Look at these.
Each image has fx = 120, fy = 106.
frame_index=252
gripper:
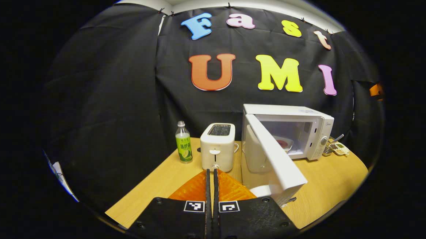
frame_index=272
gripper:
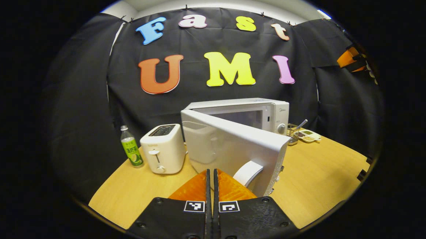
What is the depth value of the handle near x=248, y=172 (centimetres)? 12.0 cm
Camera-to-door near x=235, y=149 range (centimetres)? 15.9 cm
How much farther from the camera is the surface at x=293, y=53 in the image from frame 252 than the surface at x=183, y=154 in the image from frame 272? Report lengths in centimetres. 12.5 cm
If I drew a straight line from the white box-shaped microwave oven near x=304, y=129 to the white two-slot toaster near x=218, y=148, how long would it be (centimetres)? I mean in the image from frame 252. 39.4 cm
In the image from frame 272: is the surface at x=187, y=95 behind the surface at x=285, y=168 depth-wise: yes
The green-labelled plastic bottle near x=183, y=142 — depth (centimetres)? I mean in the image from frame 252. 43.1 cm
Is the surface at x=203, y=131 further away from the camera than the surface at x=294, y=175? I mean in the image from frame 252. yes
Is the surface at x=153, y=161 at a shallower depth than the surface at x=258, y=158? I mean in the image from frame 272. no
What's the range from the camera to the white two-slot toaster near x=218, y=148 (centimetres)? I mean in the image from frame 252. 36.4 cm
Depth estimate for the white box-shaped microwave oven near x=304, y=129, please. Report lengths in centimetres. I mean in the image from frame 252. 40.2 cm
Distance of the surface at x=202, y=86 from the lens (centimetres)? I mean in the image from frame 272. 70.5 cm
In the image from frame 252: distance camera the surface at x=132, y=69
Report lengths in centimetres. 50.5 cm
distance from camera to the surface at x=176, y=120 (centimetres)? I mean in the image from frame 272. 69.6 cm
